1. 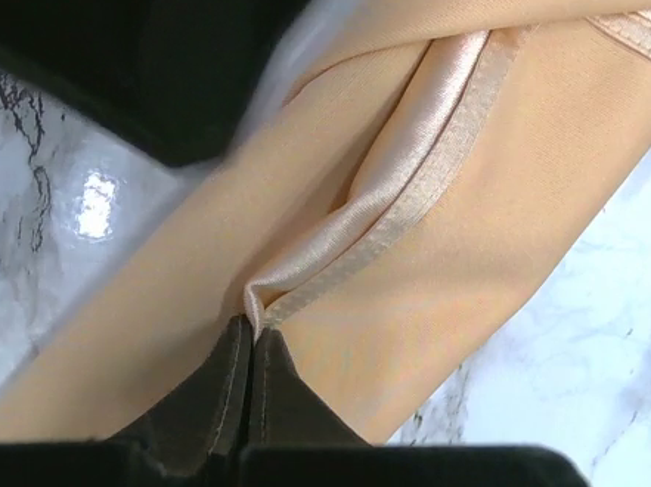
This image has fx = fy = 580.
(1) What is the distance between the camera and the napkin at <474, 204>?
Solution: 14.8 centimetres.
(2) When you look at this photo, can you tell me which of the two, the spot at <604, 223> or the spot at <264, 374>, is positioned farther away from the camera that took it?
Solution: The spot at <604, 223>.
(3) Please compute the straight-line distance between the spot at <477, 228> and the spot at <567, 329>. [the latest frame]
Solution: 6.2 centimetres.
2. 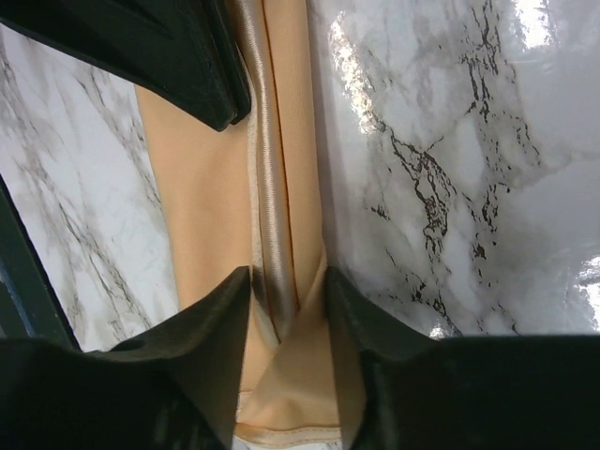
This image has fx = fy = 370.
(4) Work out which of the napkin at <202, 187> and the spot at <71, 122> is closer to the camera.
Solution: The napkin at <202, 187>.
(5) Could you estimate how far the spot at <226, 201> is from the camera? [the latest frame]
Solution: 15.6 centimetres.
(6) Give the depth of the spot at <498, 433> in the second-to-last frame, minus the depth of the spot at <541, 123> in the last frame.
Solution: 8.2 centimetres.
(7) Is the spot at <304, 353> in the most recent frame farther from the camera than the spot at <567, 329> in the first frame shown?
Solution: No.
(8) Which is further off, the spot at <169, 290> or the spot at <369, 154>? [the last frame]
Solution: The spot at <169, 290>.
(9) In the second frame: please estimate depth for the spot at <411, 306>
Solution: 14.1 centimetres.
